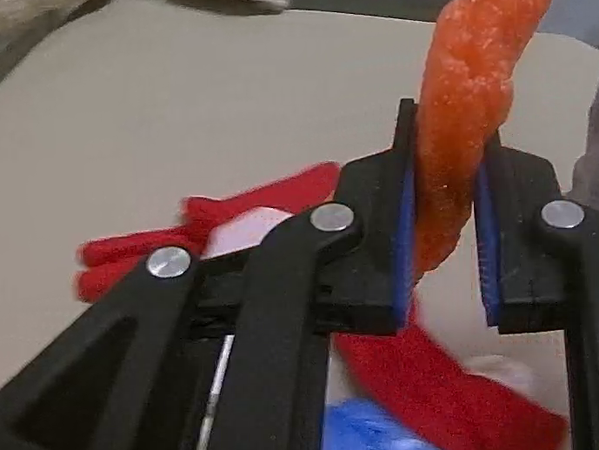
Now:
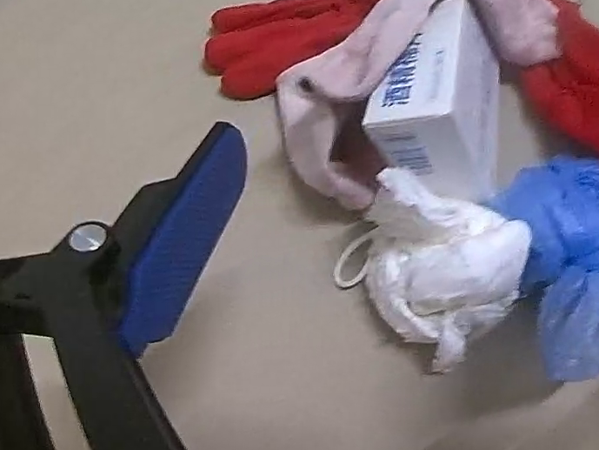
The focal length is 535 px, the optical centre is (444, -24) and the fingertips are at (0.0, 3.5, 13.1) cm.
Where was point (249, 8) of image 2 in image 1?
[108, 242]
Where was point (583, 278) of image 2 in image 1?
out of view
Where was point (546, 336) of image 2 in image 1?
out of view
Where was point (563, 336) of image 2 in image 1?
out of view
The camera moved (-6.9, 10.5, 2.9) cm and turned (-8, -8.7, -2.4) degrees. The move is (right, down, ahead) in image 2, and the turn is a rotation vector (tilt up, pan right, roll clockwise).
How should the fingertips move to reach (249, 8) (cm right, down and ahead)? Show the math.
In image 1: (108, 242)
Lens distortion: too large to triangulate
Depth by eye ≈ 27.7 cm
Right of the camera ≈ -10.6 cm
Down from the camera ≈ 1.7 cm
From the fingertips = (right, down, depth) - fingertips = (-10.6, 1.7, 27.7) - (0.0, 3.5, 13.1) = (-10.6, -1.8, 14.6) cm
Between the fingers? no
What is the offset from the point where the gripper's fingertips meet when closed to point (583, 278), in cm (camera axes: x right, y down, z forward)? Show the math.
In image 1: out of view, so can't triangulate
Depth by eye ≈ 14.6 cm
Right of the camera ≈ 4.4 cm
Down from the camera ≈ 9.6 cm
From the fingertips = (right, down, depth) - fingertips = (4.4, 9.6, 14.6) - (0.0, 3.5, 13.1) = (4.4, 6.1, 1.5) cm
Between the fingers? no
